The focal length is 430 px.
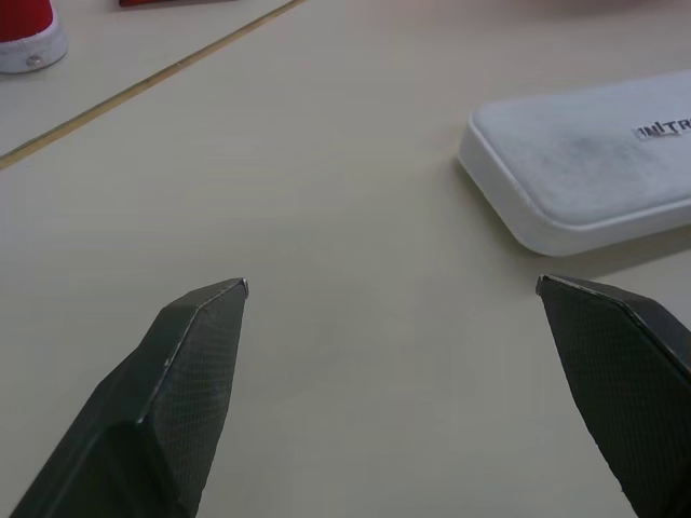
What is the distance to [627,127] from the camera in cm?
19.0

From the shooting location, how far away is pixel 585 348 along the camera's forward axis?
8.1 centimetres

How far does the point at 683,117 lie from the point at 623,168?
0.174 feet

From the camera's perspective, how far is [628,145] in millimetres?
184

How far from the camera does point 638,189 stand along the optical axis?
0.170m

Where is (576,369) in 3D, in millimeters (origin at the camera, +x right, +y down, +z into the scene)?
(46, 22, 85)

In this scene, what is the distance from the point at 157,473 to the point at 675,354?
76 mm

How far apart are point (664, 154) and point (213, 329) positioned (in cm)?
20.1

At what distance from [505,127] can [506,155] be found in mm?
19

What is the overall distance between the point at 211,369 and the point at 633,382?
7.0 cm

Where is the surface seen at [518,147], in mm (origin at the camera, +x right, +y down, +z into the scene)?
(75, -49, 183)

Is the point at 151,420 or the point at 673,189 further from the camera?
the point at 673,189

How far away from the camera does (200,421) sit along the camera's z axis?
0.070 meters

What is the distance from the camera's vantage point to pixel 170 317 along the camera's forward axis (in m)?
0.071

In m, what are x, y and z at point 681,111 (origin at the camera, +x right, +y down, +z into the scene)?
(0.158, -0.070, 0.198)

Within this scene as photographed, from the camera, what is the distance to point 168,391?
0.199 feet

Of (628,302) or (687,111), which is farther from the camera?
(687,111)

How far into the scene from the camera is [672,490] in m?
0.061

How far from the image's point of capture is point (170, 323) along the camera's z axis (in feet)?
0.229

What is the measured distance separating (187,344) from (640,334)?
2.83 inches

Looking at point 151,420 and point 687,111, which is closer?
point 151,420
